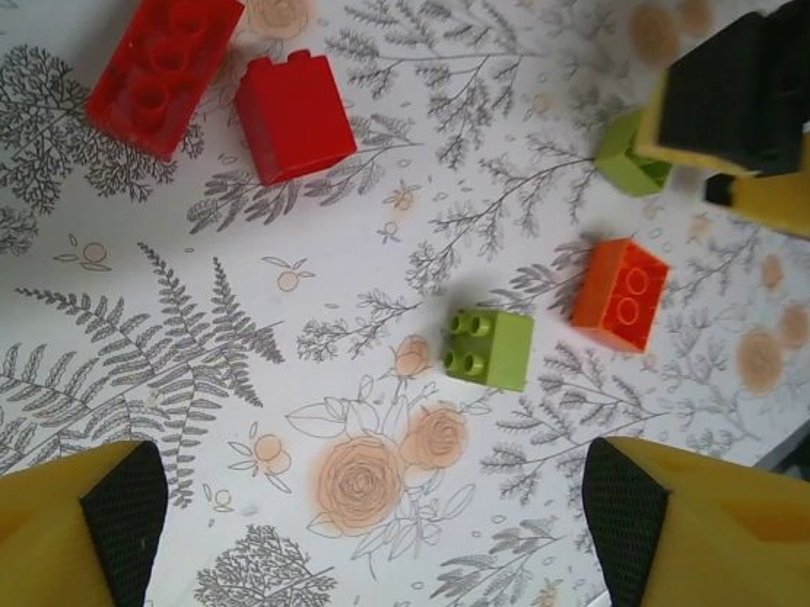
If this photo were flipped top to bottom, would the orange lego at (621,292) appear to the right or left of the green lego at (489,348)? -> right
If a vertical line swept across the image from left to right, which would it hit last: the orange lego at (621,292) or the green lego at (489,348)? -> the orange lego
